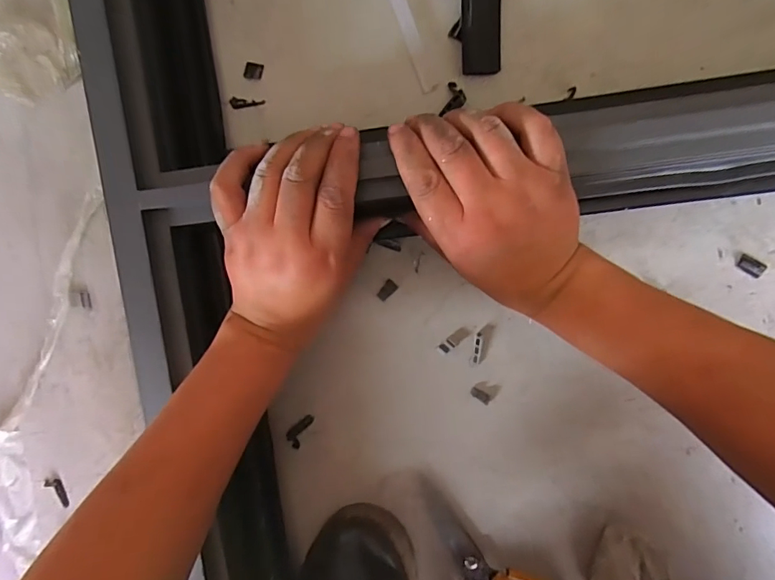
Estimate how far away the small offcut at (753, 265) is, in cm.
34.0
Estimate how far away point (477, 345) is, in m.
0.363
